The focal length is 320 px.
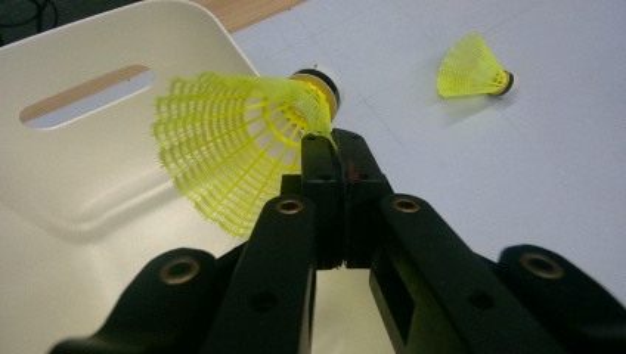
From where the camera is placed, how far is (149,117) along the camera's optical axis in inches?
10.00

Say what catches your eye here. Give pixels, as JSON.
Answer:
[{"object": "shuttlecock", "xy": [236, 148]}]

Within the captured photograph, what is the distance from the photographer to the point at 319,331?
257mm

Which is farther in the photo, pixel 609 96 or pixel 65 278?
pixel 609 96

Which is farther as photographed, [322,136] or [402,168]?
[402,168]

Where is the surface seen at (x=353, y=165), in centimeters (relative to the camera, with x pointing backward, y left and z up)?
(-9.8, -1.2, 0.4)

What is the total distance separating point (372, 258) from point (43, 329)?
28.7 centimetres

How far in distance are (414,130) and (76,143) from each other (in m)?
0.299

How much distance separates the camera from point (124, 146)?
264mm

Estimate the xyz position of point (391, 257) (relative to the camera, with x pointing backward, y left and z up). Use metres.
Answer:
(-0.073, -0.018, -0.018)

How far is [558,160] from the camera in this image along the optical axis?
1.091 ft

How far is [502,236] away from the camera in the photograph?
0.300 m

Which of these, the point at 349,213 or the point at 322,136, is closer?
the point at 349,213

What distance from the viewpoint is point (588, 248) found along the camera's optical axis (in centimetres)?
30.0

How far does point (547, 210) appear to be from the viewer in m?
0.312

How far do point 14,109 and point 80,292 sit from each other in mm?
148

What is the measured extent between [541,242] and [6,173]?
1.433ft

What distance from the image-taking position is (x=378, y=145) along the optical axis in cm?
32.7
